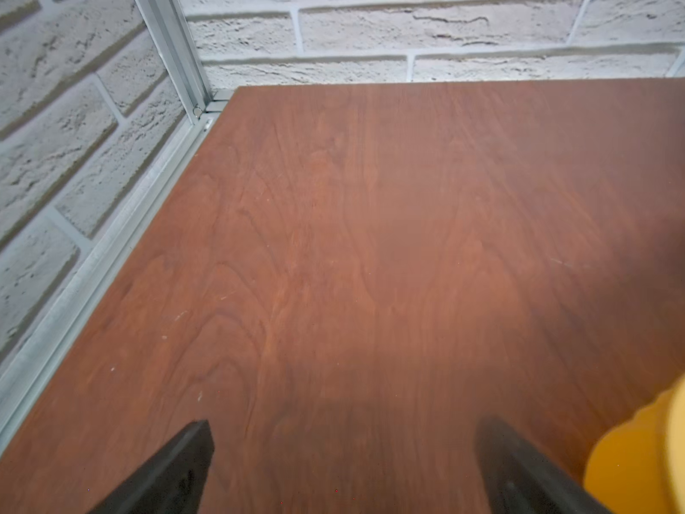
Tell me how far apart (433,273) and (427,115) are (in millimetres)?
199

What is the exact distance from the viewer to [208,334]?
0.186 m

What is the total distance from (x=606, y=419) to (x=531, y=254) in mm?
98

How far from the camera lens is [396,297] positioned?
0.186 metres

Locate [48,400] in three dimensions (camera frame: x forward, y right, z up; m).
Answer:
(0.173, -0.177, -0.081)

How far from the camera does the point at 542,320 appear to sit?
0.167m

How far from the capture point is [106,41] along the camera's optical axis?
269 mm

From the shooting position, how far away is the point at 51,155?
225 mm

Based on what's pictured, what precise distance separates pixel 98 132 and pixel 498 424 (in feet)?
1.151

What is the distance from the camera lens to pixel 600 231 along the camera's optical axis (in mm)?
204

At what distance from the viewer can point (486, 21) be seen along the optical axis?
0.336 m

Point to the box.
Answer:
(635, 449)

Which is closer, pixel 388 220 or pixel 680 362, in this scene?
pixel 680 362

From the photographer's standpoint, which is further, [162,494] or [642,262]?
[642,262]

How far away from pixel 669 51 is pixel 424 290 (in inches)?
16.99

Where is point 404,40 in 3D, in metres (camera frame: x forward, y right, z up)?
(0.357, 0.076, 0.247)

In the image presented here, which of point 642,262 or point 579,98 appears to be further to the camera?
point 579,98

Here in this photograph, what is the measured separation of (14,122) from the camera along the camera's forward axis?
0.667 ft
